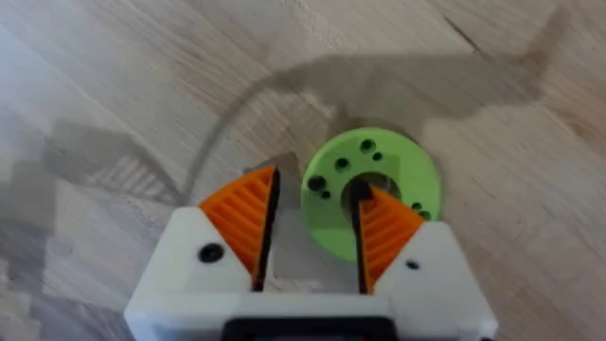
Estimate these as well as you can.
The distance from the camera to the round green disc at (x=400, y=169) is 0.21 metres.
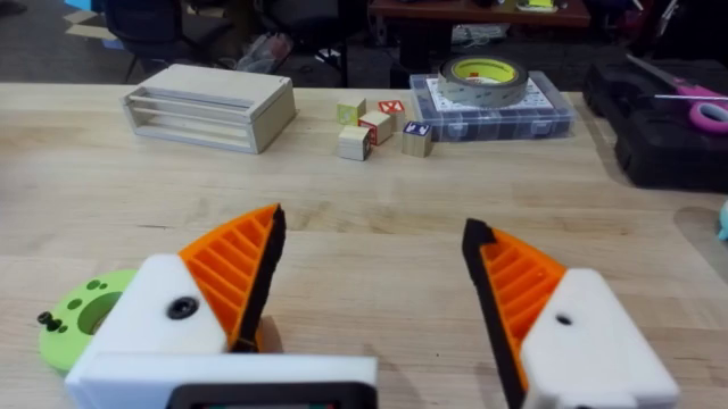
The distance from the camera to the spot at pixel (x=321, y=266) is 0.37 metres.
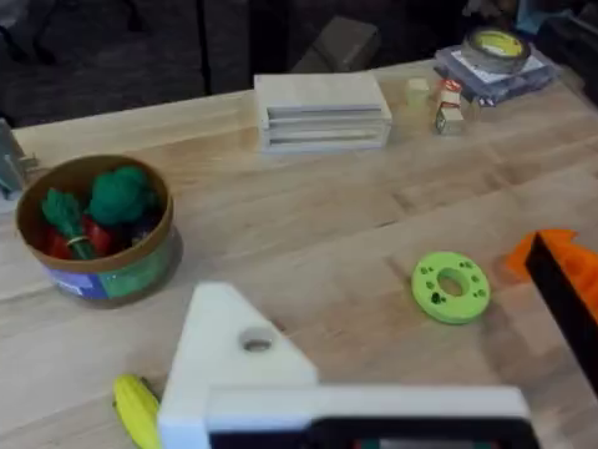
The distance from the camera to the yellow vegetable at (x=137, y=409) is 0.40 metres.
